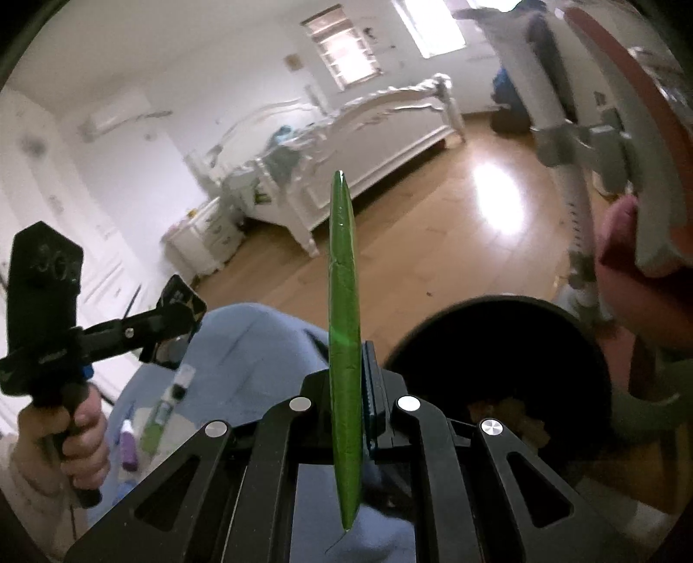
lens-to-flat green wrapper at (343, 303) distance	10.0 cm
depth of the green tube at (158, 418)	28.9 cm
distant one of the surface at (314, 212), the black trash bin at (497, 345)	The surface at (314, 212)
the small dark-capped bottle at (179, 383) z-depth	31.2 cm
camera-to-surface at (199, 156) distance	263.6 cm
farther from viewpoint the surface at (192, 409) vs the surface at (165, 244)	The surface at (165, 244)
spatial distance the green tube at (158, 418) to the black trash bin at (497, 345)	51.6 cm
